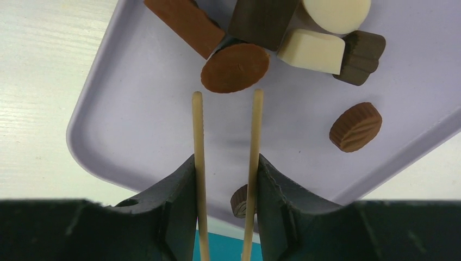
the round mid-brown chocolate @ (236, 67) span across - 2.4 centimeters
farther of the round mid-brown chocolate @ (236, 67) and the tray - The tray
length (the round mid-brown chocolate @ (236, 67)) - 3.6 centimeters
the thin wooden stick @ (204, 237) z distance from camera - 13.2 centimeters
